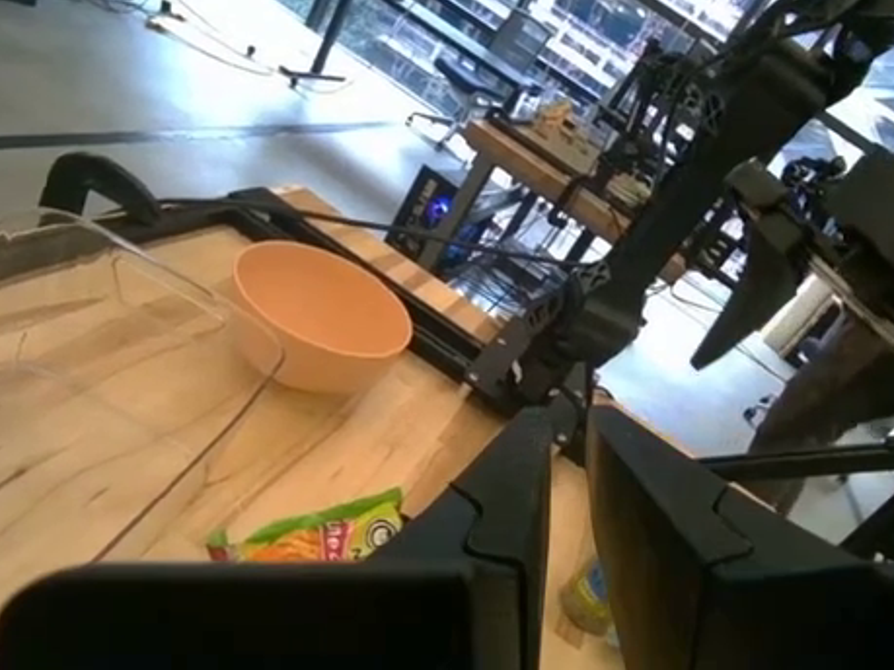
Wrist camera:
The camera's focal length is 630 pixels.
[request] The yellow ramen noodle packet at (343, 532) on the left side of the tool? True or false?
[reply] true
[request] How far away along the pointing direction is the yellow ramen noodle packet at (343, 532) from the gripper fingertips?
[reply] 20.6 centimeters
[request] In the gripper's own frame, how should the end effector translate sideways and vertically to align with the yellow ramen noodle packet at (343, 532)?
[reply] left: 11.2 centimeters; down: 18.2 centimeters
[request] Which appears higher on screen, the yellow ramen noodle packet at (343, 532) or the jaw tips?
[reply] the jaw tips
